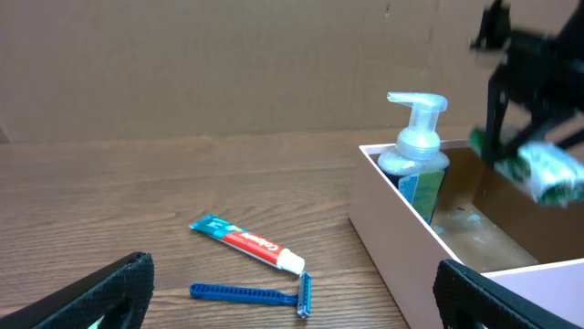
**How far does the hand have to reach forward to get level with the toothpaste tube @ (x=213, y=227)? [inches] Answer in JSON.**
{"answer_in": 8}

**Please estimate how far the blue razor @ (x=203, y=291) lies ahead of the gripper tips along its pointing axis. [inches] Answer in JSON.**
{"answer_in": 5}

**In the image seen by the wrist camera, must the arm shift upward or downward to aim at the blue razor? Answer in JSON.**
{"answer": "down"}

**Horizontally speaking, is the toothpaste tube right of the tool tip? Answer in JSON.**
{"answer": false}

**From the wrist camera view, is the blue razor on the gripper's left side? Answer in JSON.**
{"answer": true}

